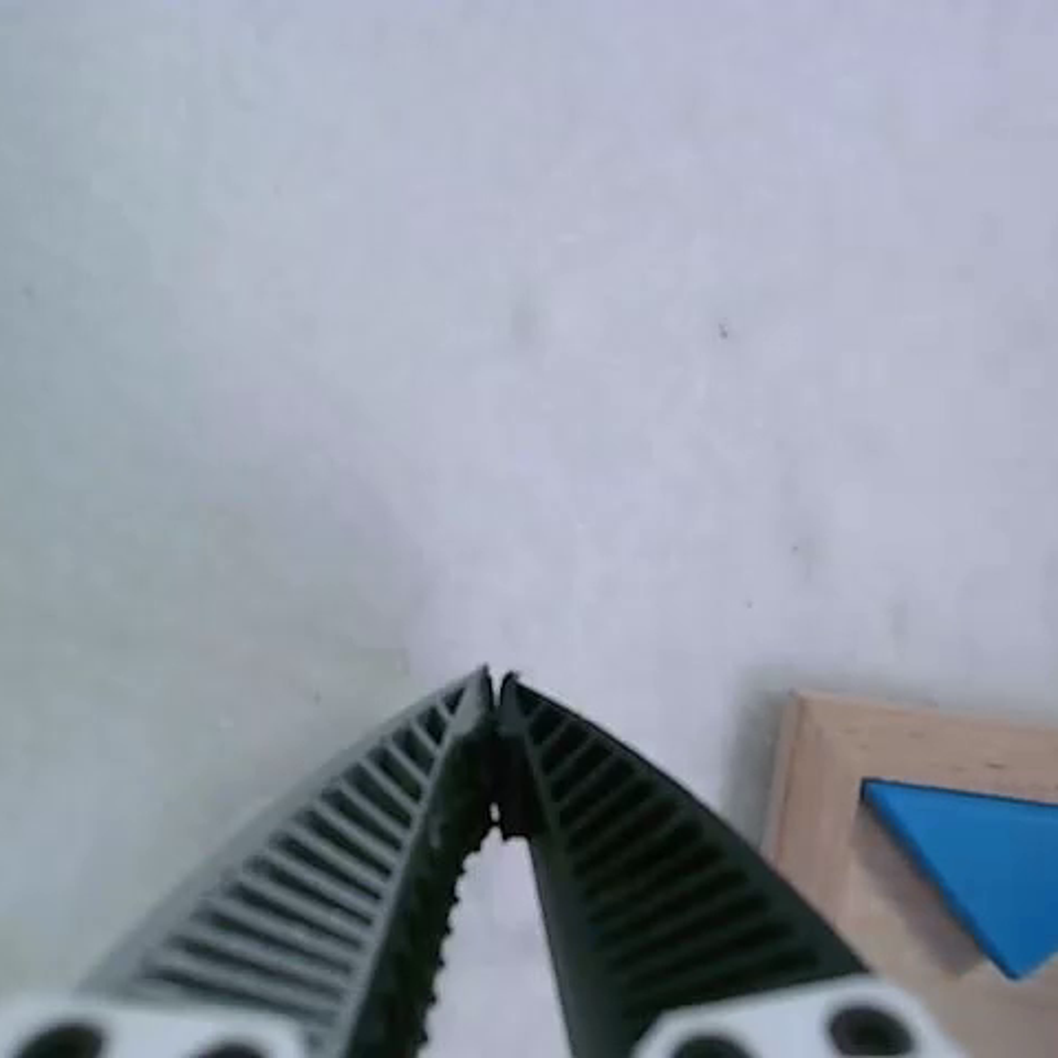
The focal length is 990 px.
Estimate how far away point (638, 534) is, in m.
0.142
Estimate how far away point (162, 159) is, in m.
0.141
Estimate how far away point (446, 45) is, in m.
0.141
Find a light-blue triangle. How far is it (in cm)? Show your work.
Location: (1028, 871)
Edges: (1012, 977), (1037, 802)
Size in pixels = √((1037 - 1012)² + (977 - 802)²) = 177 px
Real size ≈ 2.3 cm
Depth = focal length · real size / size in pixels = 990 · 2.3 / 177 = 12.9 cm
